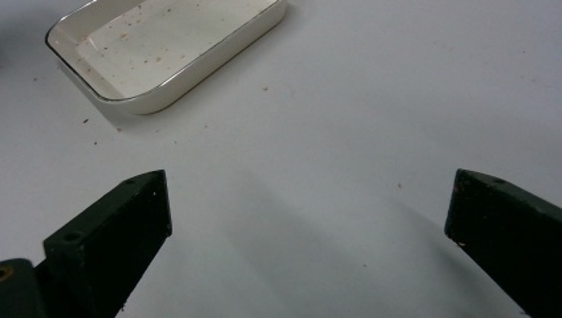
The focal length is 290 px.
1. Need to know how much deeper the dish at (159,49) is than point (455,252). Use centimetres.
roughly 10.4 cm
2. Need to know how much deeper point (194,54) is than point (119,302). Use centimetres.
roughly 12.9 cm
3. Need to know how much deeper point (256,137) is than point (328,296). Use centimetres.
roughly 4.7 cm
4. So how far away from us is point (240,54) in this picture (centimetres)?
roughly 19.1 cm
5. Checking: how far is point (112,78) from the dish at (159,49) (centimetres)?
roughly 3.8 cm
